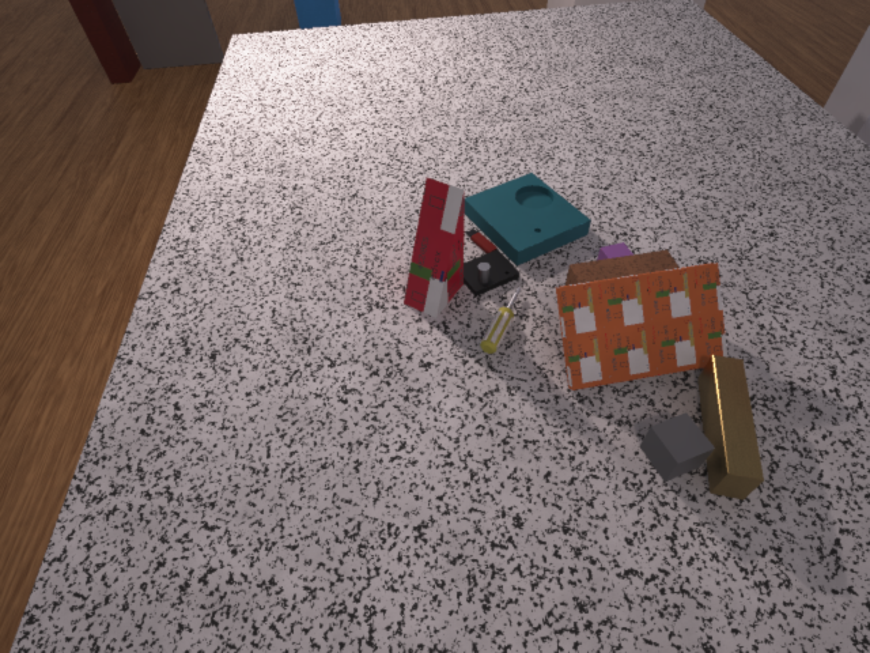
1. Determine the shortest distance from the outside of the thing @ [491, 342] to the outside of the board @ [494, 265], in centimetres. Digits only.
2
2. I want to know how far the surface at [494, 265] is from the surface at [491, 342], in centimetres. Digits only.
13
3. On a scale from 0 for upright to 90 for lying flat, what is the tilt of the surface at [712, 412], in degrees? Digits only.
1
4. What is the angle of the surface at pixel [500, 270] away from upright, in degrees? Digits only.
89
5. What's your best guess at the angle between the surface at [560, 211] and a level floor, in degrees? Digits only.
0
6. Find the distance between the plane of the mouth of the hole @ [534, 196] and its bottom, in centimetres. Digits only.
1
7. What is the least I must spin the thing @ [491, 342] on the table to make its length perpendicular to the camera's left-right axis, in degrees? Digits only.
29
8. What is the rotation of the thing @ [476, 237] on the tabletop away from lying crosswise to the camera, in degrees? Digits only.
56
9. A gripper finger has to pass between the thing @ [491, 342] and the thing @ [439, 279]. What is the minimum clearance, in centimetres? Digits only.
6
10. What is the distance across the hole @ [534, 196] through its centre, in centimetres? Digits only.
5
